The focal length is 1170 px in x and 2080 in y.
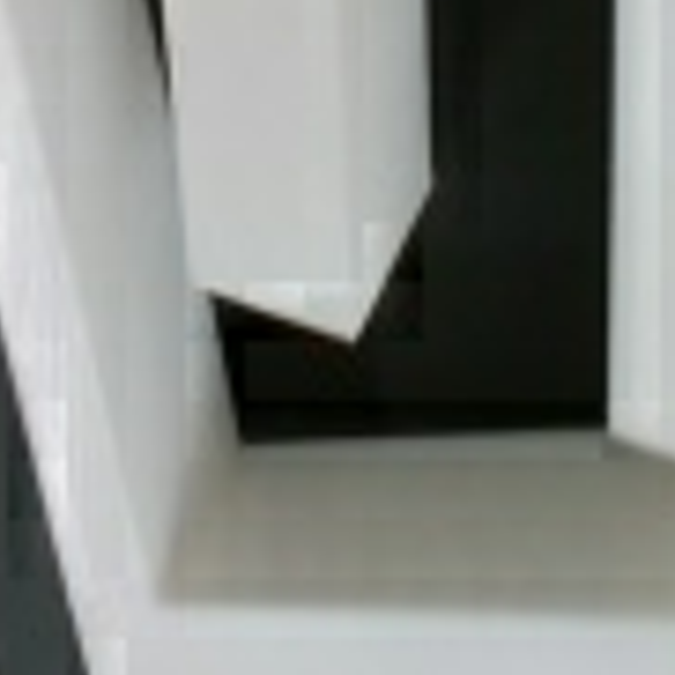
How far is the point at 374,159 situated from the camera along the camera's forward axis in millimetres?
183

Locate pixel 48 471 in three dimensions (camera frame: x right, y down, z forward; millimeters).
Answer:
(-53, 14, 224)

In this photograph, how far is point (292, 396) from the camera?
0.235 meters

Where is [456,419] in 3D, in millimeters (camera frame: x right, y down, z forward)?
(22, 9, 217)

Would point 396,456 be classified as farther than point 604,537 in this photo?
Yes

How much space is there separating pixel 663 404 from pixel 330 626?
0.068m

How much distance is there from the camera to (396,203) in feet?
0.632

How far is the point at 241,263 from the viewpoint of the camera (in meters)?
0.188

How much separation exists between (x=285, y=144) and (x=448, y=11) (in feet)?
0.111

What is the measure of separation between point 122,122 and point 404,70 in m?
0.058

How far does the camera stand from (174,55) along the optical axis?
18.2 centimetres

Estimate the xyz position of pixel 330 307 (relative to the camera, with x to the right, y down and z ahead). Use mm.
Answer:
(-1, -3, 183)

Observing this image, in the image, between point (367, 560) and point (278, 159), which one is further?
point (367, 560)

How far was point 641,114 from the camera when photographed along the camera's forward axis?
0.488ft

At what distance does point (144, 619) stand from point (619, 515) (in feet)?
0.297

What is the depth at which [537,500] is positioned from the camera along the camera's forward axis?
198 mm

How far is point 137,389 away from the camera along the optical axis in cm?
22.1

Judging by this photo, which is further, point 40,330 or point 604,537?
point 40,330

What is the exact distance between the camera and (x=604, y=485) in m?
0.192

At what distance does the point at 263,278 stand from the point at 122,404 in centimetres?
4.3
